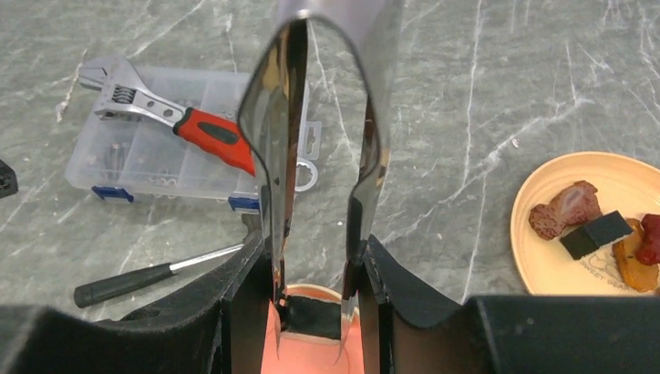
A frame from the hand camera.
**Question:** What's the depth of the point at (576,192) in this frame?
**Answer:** I'd say 37.4 centimetres.

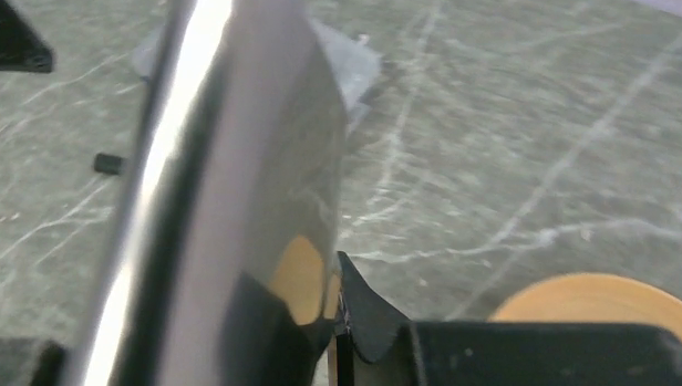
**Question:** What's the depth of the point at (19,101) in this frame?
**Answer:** I'd say 48.4 centimetres.

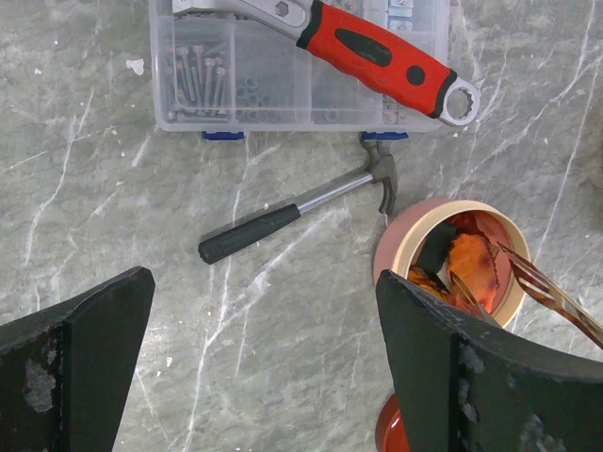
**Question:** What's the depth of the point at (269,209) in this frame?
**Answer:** I'd say 31.8 centimetres.

